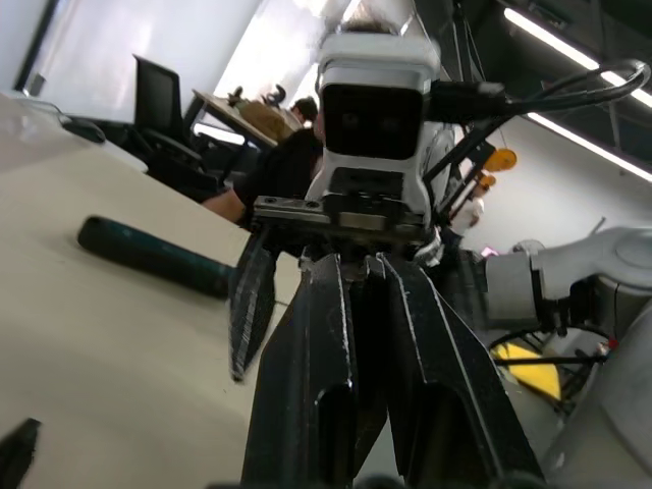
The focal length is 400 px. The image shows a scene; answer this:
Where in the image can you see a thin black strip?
[369,326]

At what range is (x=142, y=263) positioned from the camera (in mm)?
413

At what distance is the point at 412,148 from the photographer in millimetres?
180

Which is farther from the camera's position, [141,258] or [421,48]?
[141,258]

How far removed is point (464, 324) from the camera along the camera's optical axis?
68 millimetres

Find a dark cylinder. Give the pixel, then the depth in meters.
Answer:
(154, 255), 0.417 meters

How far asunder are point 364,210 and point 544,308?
0.223m

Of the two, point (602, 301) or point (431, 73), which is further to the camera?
point (602, 301)

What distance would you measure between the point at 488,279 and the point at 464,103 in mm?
224

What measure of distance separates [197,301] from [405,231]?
1.038 ft

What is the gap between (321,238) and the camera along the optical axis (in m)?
0.189

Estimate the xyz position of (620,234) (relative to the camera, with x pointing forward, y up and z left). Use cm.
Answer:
(29.7, 0.7, -22.0)

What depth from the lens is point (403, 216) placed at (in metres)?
0.179

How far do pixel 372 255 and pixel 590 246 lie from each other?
0.717ft

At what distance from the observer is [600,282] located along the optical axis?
0.967 feet

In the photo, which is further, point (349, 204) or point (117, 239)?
point (117, 239)

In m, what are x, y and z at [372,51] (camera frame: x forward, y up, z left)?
(0.155, 0.075, -0.018)

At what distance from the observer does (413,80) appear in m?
0.155

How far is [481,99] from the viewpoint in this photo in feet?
0.541
